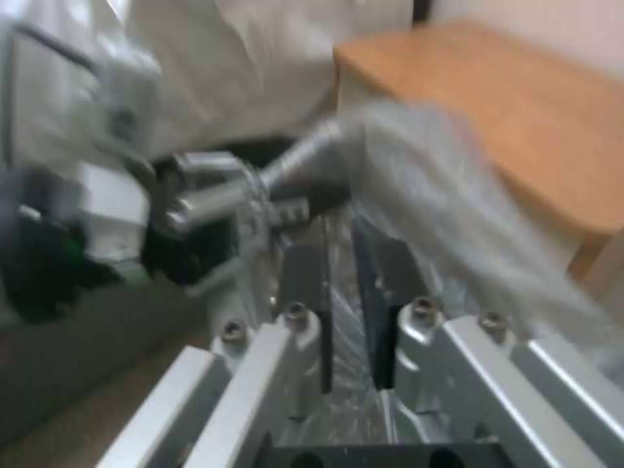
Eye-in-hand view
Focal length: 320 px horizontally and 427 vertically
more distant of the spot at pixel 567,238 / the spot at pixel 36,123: The spot at pixel 567,238.
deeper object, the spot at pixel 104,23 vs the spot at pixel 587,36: The spot at pixel 587,36.
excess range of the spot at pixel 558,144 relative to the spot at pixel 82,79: 10 cm.
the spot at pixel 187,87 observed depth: 35 cm.
